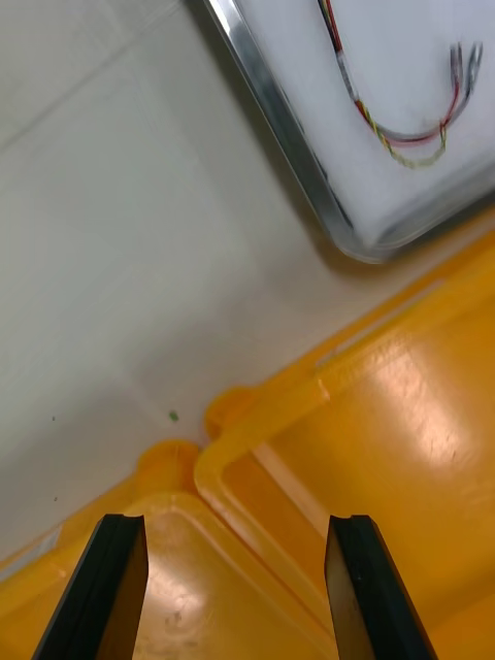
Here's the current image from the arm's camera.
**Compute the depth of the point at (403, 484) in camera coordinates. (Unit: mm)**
317 millimeters

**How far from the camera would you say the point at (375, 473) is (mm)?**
312 millimeters

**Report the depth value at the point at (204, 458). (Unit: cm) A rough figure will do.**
22 centimeters

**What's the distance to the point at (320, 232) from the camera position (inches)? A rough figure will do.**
10 inches

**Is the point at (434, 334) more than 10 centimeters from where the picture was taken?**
Yep

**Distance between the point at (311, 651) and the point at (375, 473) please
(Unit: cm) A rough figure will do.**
19 centimeters

